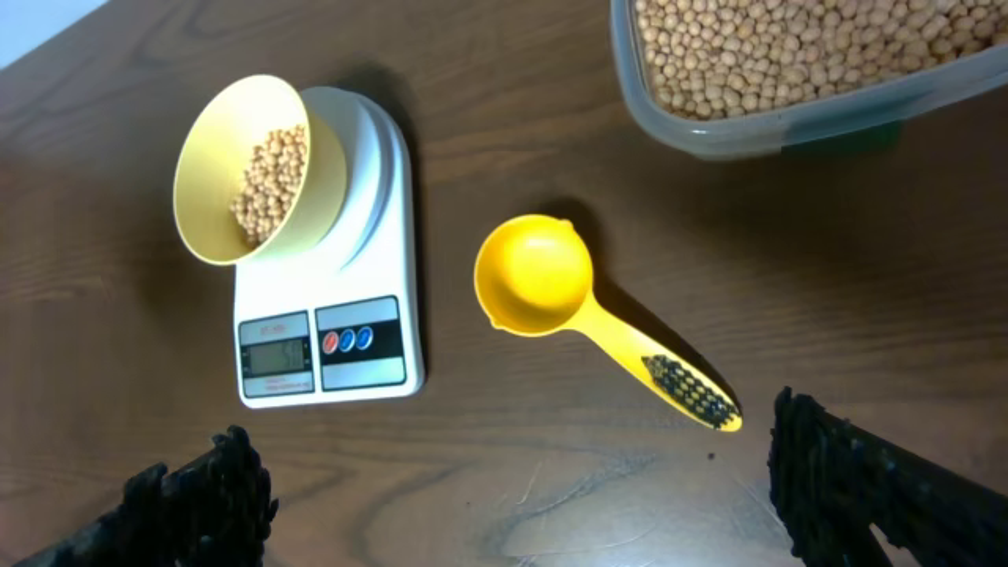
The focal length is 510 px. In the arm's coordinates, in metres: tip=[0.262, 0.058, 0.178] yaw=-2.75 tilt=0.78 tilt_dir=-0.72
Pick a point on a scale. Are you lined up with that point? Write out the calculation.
Scale: pixel (326, 325)
Spot straight below the gripper: (648, 433)
Error right in the picture ≈ -0.199 m
Error up in the picture ≈ 0.065 m
Picture right, in the arm's axes = (cos(yaw), sin(yaw)) = (cos(-2.75), sin(-2.75)) = (-0.924, -0.382)
Picture up, in the arm's axes = (-sin(yaw), cos(yaw)) = (0.382, -0.924)
Move = error right × picture right + error up × picture up = -0.199 × (-0.924, -0.382) + 0.065 × (0.382, -0.924) = (0.209, 0.016) m
New position = tip + move = (0.262, 0.058) + (0.209, 0.016) = (0.471, 0.074) m
Distance to move = √(0.209² + 0.016²) = 0.210 m
Lined up (within 0.02 m)? 0.210 ≥ 0.02, so no
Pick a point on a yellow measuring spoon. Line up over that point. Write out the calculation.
Yellow measuring spoon: pixel (533, 260)
Spot straight below the gripper: (648, 433)
Error right in the picture ≈ -0.054 m
Error up in the picture ≈ 0.093 m
Picture right, in the arm's axes = (cos(yaw), sin(yaw)) = (cos(-2.75), sin(-2.75)) = (-0.924, -0.382)
Picture up, in the arm's axes = (-sin(yaw), cos(yaw)) = (0.382, -0.924)
Move = error right × picture right + error up × picture up = -0.054 × (-0.924, -0.382) + 0.093 × (0.382, -0.924) = (0.085, -0.065) m
New position = tip + move = (0.262, 0.058) + (0.085, -0.065) = (0.347, -0.007) m
Distance to move = √(0.085² + (-0.065)²) = 0.107 m
Lined up before moving (within 0.02 m)? 0.107 ≥ 0.02, so no
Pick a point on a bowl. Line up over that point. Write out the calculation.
Bowl: pixel (257, 107)
Spot straight below the gripper: (648, 433)
Error right in the picture ≈ -0.221 m
Error up in the picture ≈ 0.199 m
Picture right, in the arm's axes = (cos(yaw), sin(yaw)) = (cos(-2.75), sin(-2.75)) = (-0.924, -0.382)
Picture up, in the arm's axes = (-sin(yaw), cos(yaw)) = (0.382, -0.924)
Move = error right × picture right + error up × picture up = -0.221 × (-0.924, -0.382) + 0.199 × (0.382, -0.924) = (0.280, -0.099) m
New position = tip + move = (0.262, 0.058) + (0.280, -0.099) = (0.542, -0.041) m
Distance to move = √(0.280² + (-0.099)²) = 0.297 m
Lined up before moving (within 0.02 m)? 0.297 ≥ 0.02, so no
